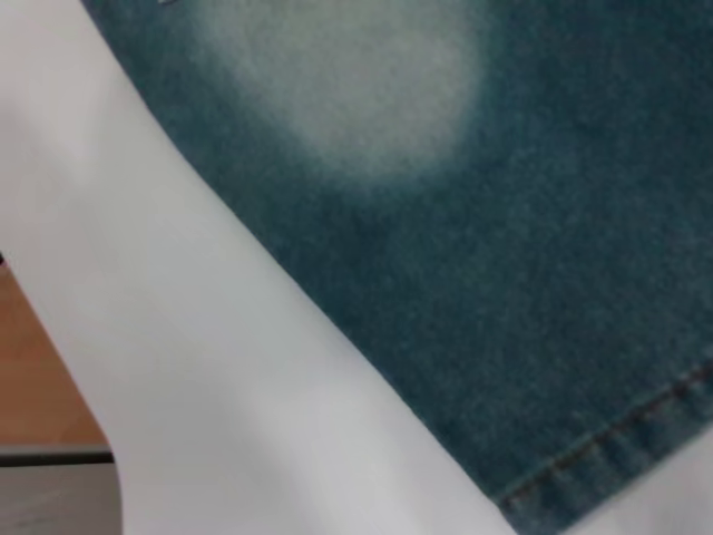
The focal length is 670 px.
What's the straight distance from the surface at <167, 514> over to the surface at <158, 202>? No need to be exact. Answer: about 13 centimeters
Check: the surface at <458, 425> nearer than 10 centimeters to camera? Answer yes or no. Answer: no
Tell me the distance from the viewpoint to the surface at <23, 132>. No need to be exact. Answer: about 34 centimeters
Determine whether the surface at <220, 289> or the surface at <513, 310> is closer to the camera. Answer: the surface at <513, 310>
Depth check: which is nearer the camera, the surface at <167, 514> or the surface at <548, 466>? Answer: the surface at <548, 466>
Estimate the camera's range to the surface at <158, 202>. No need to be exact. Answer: about 29 centimeters
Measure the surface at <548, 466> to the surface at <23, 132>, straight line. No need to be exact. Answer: about 29 centimeters
